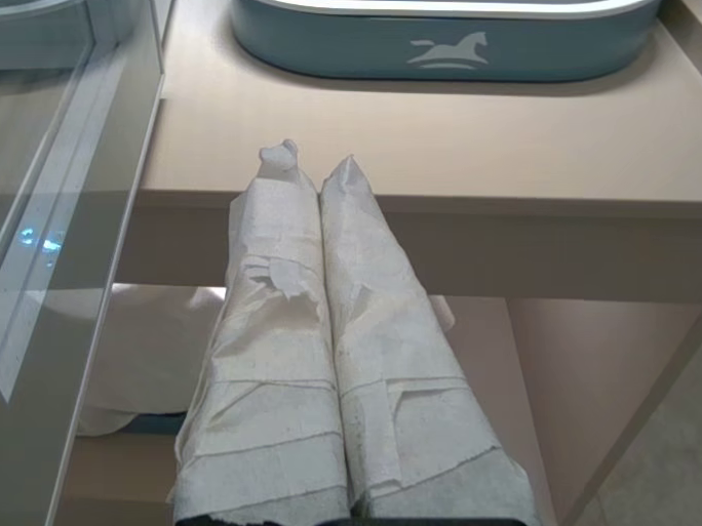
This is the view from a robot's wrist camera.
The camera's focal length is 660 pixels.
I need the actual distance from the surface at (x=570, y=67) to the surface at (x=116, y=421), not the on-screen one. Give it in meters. 0.620 m
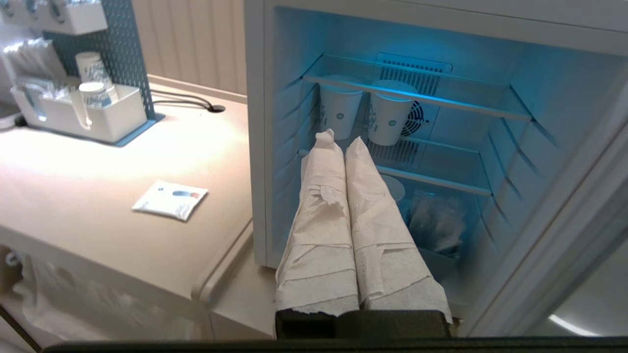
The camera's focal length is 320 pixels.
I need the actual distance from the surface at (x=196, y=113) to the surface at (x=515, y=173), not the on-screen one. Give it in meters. 0.900 m
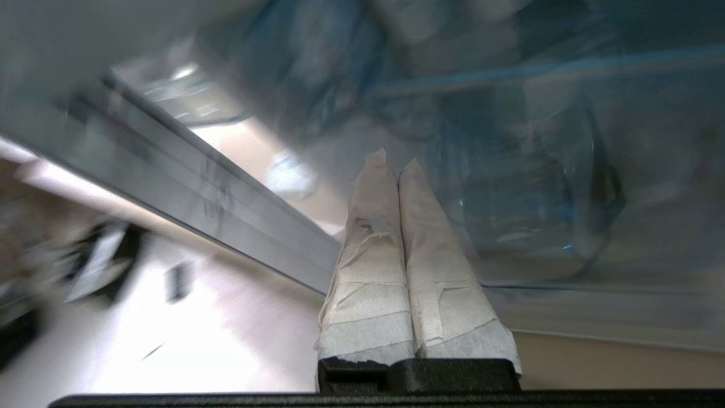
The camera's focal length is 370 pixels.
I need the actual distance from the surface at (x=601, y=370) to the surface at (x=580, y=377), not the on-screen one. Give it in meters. 0.019 m
